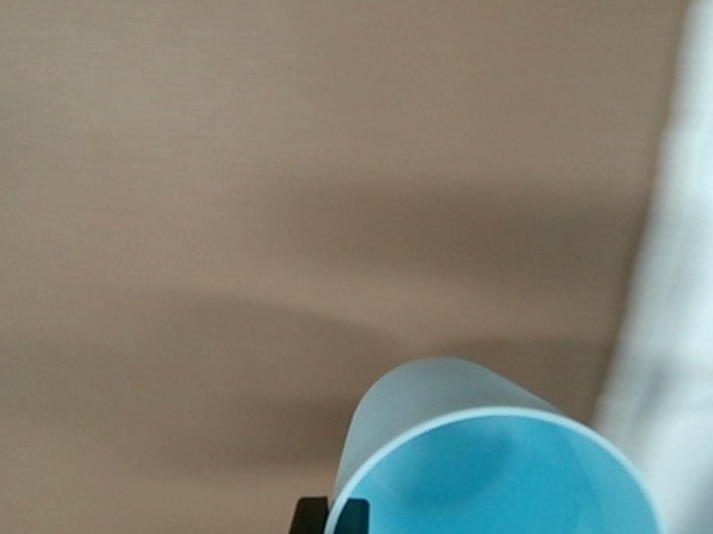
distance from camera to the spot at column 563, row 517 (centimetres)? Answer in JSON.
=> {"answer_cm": 19.1}
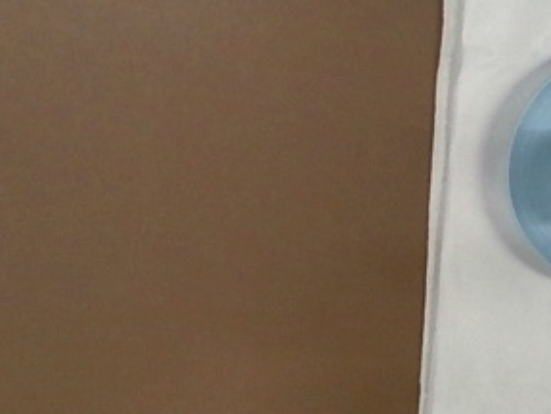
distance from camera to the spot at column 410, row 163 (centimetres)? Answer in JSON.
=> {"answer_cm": 59.8}
